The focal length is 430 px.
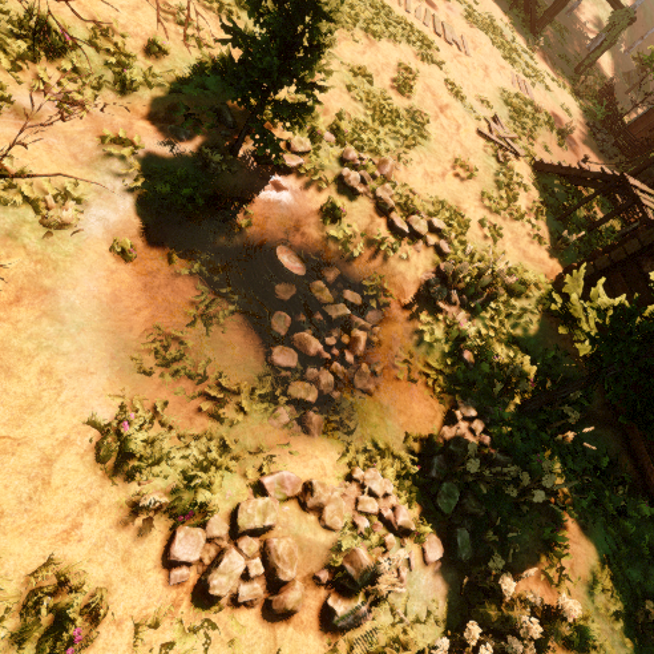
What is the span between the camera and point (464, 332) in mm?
9286

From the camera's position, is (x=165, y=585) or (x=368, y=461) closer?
(x=165, y=585)

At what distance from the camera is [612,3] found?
825 inches

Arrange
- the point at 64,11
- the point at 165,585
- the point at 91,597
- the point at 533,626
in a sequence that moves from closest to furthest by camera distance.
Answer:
the point at 91,597
the point at 165,585
the point at 533,626
the point at 64,11

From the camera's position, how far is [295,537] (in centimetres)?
607

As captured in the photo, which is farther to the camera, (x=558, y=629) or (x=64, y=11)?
(x=64, y=11)

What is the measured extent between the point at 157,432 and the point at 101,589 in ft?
5.55

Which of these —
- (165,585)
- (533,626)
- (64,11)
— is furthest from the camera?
(64,11)

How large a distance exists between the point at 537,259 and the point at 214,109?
8877 mm

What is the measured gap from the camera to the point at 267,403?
7.18 meters

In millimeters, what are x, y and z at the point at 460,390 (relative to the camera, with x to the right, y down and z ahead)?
(2933, 1358, 9147)

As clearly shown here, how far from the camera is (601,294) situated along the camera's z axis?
6491 millimetres

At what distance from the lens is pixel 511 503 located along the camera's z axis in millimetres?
8106

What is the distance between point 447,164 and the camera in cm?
1158

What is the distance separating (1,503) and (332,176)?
26.1ft

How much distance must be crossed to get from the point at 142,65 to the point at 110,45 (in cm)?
58

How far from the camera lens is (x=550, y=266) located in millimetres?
11126

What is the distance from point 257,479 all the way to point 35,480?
2.61 m

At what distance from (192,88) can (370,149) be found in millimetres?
4220

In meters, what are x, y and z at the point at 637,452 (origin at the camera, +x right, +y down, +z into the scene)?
(6.84, 2.75, 9.01)

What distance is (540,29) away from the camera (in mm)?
22970

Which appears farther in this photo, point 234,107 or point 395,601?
point 234,107

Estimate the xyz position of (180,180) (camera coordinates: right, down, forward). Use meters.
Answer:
(-2.65, -2.70, 7.85)
